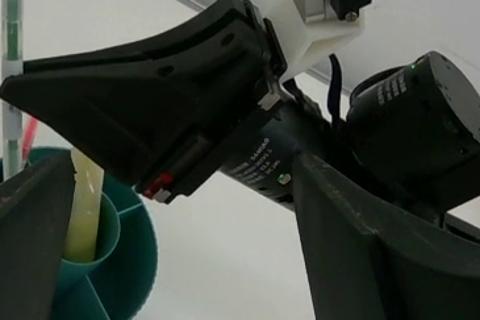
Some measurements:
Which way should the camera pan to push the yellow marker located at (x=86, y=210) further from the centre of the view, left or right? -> Right.
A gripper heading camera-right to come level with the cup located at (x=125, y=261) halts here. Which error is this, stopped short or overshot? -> Overshot.
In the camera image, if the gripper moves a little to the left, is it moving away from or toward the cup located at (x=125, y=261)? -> Toward.
